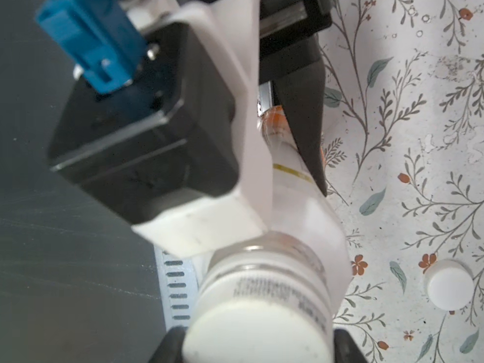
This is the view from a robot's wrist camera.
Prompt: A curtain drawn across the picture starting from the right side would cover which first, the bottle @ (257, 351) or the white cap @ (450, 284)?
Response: the white cap

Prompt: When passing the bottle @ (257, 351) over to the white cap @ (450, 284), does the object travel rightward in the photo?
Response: yes

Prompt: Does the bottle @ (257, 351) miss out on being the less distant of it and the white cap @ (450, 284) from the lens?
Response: no

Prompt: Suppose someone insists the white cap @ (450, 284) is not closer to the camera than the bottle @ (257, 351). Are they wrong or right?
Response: right

